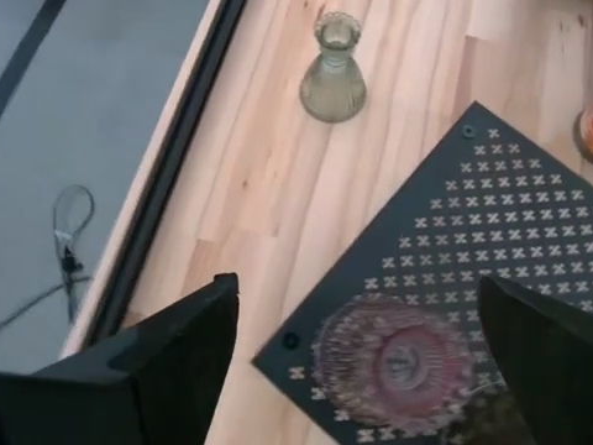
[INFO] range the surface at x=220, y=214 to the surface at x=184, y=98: 12.2 centimetres
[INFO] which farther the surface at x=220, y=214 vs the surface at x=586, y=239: The surface at x=220, y=214
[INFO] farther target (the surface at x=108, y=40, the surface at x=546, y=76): The surface at x=108, y=40
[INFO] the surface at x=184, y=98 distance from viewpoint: 40.4 centimetres
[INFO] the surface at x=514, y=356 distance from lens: 8.6 centimetres
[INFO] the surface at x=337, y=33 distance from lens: 33.3 centimetres
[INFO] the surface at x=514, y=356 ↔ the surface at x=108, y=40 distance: 166.3 centimetres
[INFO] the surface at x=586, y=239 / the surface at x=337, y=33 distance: 24.3 centimetres
